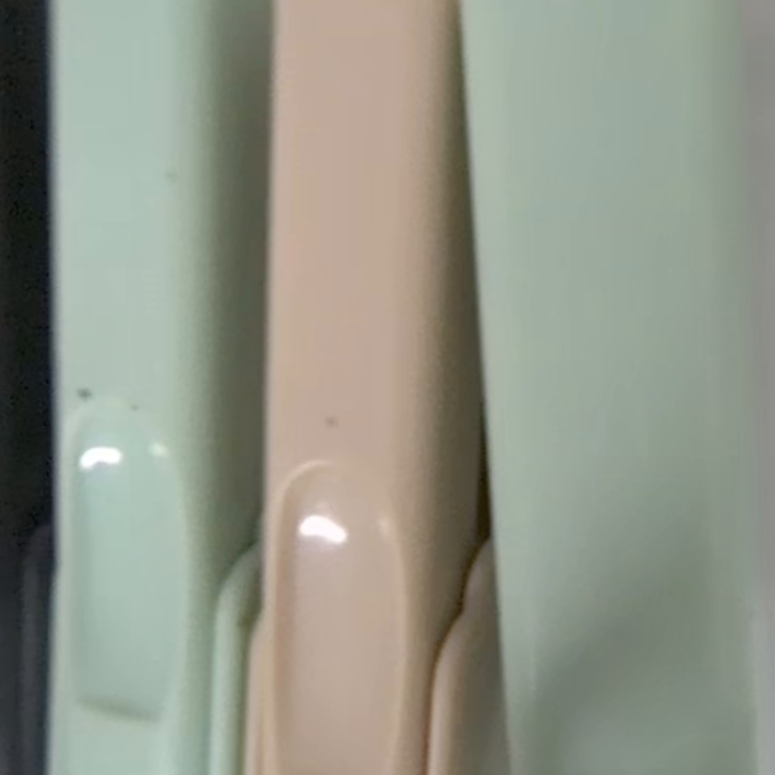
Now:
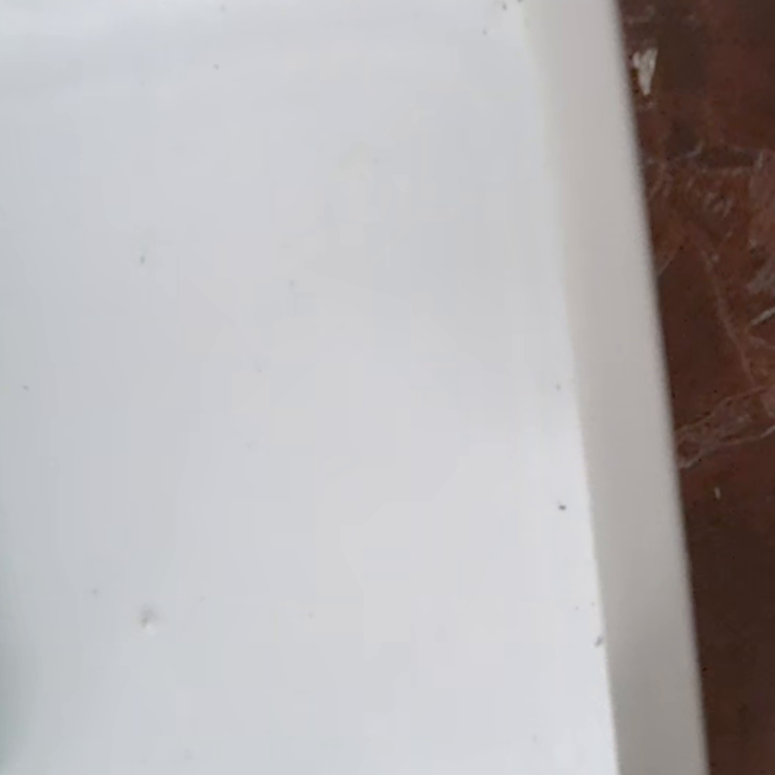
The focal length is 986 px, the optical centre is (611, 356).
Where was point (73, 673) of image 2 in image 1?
out of view
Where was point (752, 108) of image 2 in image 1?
out of view
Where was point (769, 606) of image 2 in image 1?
out of view
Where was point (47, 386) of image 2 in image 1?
out of view
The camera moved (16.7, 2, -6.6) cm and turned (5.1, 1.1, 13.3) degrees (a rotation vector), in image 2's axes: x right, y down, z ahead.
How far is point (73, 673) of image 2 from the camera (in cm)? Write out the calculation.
Match in image 1: out of view, so can't triangulate
Estimated depth ≈ 18.4 cm
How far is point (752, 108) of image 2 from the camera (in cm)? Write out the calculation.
Match in image 1: out of view, so can't triangulate
Estimated depth ≈ 15.5 cm
